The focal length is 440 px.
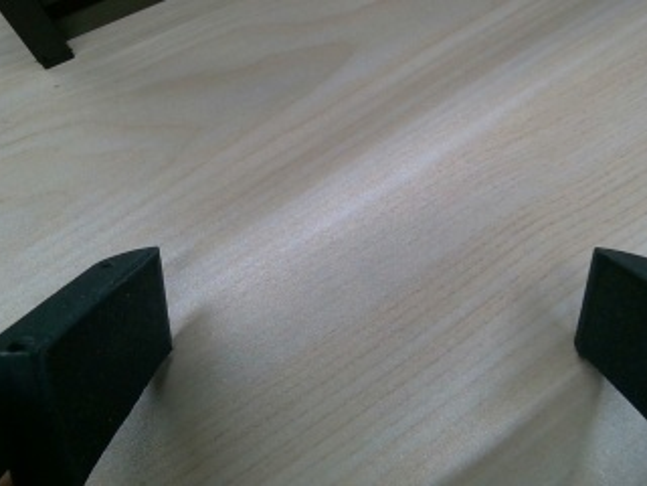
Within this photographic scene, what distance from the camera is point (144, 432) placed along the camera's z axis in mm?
103

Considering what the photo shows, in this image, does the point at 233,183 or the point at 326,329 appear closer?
the point at 326,329

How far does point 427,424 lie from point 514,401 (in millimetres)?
26

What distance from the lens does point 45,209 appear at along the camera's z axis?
0.160 meters

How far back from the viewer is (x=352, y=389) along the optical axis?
12.6cm

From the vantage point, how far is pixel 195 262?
5.81 inches

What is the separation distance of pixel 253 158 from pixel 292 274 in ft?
0.166

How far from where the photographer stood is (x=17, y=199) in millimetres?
162

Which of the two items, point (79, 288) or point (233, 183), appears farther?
point (233, 183)

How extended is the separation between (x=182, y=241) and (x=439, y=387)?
95 mm

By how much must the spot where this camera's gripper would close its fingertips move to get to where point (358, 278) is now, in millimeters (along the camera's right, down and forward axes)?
(0, 4, 29)

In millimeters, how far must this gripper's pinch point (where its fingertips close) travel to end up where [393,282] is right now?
31

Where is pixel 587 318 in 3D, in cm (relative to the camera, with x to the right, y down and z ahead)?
(5.8, 1.7, 9.5)

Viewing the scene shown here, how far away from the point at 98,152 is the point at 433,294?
0.449 ft

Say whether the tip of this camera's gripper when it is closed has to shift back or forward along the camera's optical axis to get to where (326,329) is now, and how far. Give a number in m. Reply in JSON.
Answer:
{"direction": "forward", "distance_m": 0.022}

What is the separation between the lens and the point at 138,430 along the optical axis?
0.337ft

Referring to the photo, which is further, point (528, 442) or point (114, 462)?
point (528, 442)

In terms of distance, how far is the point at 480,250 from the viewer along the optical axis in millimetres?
146

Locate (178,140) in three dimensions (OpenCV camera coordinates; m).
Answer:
(-0.056, -0.040, 0.172)

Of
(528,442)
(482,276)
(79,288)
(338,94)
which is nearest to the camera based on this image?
(79,288)

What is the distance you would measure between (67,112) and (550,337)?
199 millimetres

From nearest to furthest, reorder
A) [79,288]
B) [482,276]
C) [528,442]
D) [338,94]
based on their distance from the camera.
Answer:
1. [79,288]
2. [528,442]
3. [482,276]
4. [338,94]

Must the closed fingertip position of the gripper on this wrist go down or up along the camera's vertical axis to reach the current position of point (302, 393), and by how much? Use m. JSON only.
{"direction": "down", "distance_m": 0.036}

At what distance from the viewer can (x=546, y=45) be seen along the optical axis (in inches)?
7.49

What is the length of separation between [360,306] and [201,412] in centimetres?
5.6

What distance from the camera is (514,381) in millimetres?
126

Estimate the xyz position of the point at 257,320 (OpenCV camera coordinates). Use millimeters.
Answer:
(-20, 24, 137)
